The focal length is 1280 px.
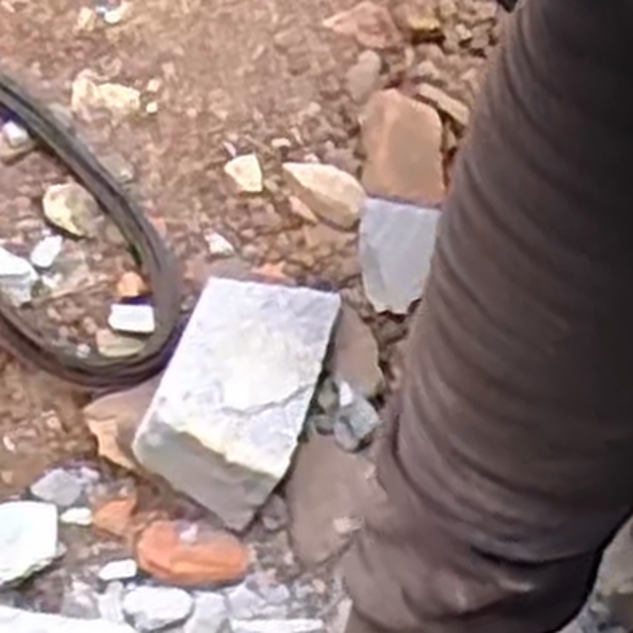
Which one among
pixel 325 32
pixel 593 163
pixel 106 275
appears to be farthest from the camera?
pixel 325 32

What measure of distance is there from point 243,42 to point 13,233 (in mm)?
206

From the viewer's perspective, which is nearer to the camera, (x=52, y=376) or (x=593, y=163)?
(x=593, y=163)

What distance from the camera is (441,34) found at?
869 millimetres

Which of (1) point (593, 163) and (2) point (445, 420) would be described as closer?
(1) point (593, 163)

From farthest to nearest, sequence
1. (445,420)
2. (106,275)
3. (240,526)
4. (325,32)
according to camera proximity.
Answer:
(325,32), (106,275), (240,526), (445,420)

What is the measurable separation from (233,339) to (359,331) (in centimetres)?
10.1

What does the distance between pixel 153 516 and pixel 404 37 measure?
374mm

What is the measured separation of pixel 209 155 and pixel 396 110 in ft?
0.406

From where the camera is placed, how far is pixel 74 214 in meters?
0.774

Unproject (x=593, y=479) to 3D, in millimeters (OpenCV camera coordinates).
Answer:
(92, 55, 440)

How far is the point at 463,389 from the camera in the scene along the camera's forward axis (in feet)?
1.384

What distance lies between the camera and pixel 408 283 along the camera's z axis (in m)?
0.778

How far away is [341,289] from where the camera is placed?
77.8 centimetres

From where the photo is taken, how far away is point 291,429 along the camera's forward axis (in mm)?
669

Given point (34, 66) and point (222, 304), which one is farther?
point (34, 66)

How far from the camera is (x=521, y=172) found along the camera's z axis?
38.8 centimetres

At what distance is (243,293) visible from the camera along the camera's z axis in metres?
0.728

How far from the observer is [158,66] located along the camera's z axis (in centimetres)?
82.4

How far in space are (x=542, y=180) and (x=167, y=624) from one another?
37.2 cm

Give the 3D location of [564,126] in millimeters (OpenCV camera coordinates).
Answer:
(71, -55, 378)

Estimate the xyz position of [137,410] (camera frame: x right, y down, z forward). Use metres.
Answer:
(-0.100, 0.052, 0.707)

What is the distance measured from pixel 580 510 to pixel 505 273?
94 mm
